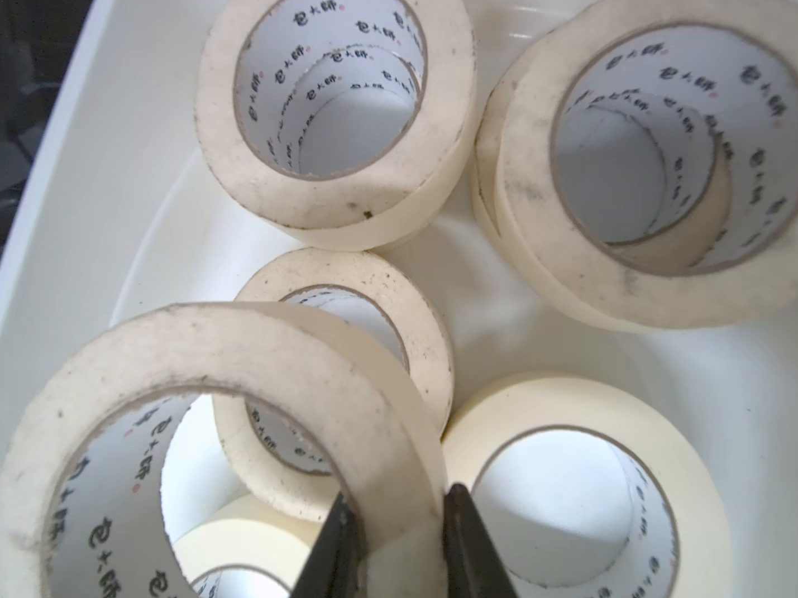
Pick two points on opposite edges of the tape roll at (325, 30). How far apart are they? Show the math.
Real size: about 11.4 cm
Opposite edges: (196, 104), (476, 104)
Size in pixels = 476 - 196 = 280 px
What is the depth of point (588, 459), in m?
0.18
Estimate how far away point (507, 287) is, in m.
0.20
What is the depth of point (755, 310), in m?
0.12
